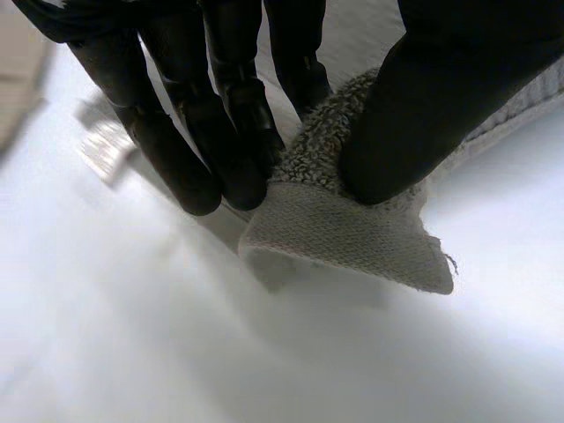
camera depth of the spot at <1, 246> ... 0.270 m
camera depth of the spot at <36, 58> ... 0.360 m
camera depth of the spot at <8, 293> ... 0.247 m
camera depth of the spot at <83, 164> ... 0.282 m
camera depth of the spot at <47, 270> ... 0.244 m
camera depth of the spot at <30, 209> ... 0.278 m
